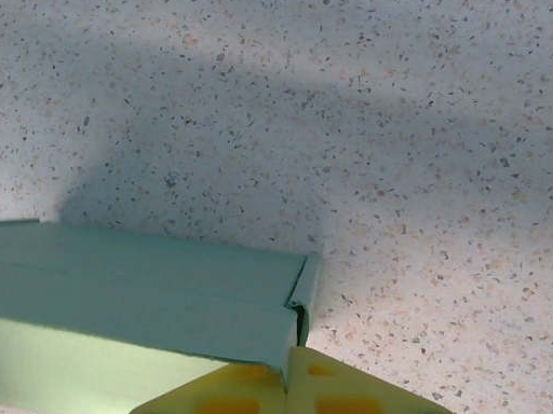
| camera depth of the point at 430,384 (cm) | 19.3 |
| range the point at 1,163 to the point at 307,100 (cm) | 18.4 |
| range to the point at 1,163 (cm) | 25.1 |
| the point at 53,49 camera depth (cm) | 25.2 |
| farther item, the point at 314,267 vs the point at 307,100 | point at 307,100 |
